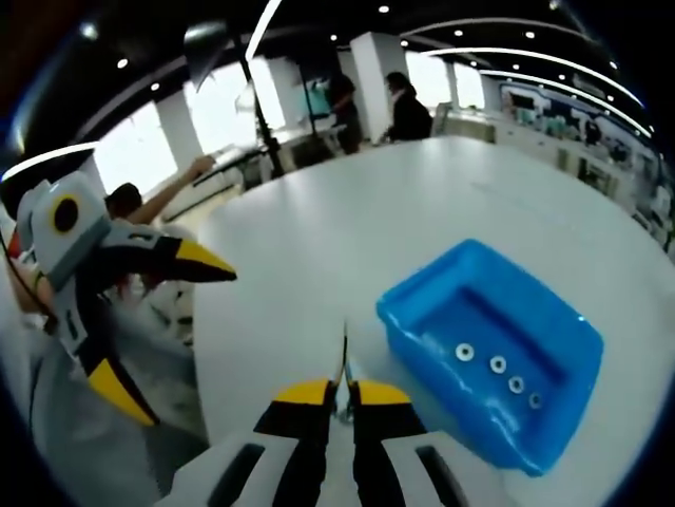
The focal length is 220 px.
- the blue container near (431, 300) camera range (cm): 19
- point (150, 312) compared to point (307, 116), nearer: point (150, 312)
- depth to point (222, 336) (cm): 22
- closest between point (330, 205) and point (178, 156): point (330, 205)
